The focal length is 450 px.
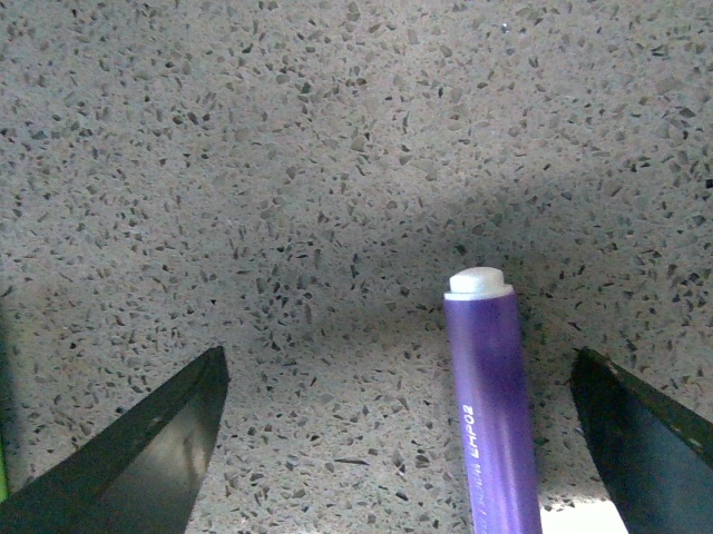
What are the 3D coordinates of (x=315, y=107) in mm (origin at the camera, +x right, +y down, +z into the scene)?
(-10, -42, 111)

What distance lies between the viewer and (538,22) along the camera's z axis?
4.13 inches

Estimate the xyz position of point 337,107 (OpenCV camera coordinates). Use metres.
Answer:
(-0.005, -0.042, 0.111)

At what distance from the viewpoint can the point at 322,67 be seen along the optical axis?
0.364ft

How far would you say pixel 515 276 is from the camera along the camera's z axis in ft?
0.347

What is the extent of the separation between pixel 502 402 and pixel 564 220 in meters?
0.045

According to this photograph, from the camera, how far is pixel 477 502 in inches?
4.01

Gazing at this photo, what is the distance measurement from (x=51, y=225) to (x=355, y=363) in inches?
3.58

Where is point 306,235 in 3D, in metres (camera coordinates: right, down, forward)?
(-0.012, -0.010, 0.112)

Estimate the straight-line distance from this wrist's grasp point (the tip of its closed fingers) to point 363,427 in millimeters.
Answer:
21

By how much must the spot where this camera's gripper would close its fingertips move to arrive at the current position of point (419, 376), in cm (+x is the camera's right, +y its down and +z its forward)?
(0.7, 0.4, 0.8)

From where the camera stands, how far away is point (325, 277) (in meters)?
0.112

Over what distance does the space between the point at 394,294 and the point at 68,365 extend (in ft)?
0.298

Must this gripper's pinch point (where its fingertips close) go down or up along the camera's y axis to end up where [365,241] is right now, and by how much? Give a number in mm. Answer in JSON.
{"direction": "up", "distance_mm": 29}

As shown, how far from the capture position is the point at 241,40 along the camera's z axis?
113 mm

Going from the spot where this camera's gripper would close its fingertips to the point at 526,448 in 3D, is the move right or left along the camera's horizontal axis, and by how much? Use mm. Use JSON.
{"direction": "right", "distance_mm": 29}

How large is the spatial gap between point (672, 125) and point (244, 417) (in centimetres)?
12.5

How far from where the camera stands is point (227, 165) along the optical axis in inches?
4.49

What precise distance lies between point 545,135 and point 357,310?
0.202 feet

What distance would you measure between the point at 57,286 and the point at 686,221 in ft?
0.524

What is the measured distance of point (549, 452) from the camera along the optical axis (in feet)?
0.345

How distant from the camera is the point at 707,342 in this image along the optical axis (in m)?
0.101
